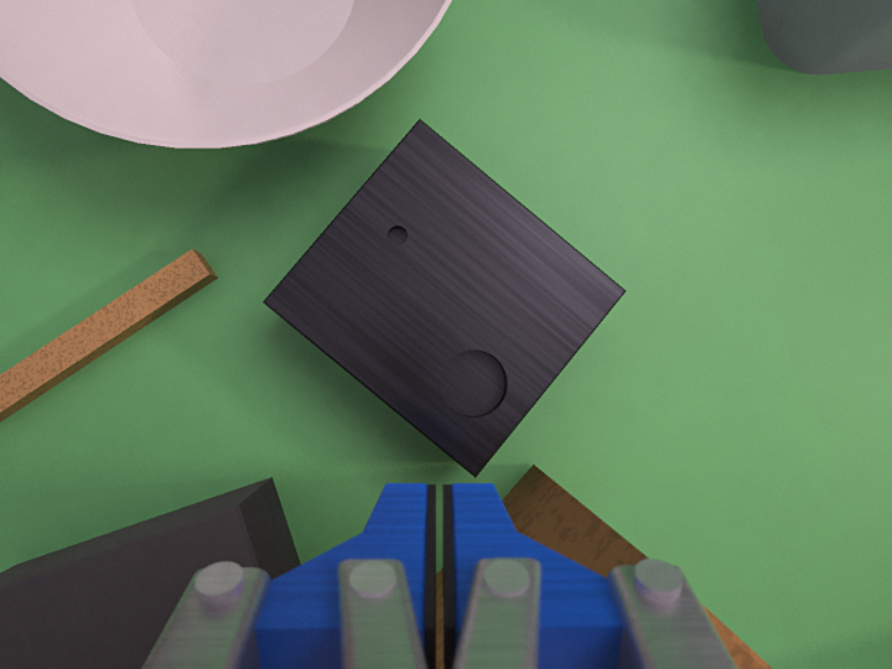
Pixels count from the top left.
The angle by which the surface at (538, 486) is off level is 90°.
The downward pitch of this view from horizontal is 86°.
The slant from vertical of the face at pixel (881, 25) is 0°.
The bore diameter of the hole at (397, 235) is 0.2 inches.
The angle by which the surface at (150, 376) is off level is 0°.
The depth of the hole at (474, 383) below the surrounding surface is 0.2 inches.
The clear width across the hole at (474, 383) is 0.7 inches.
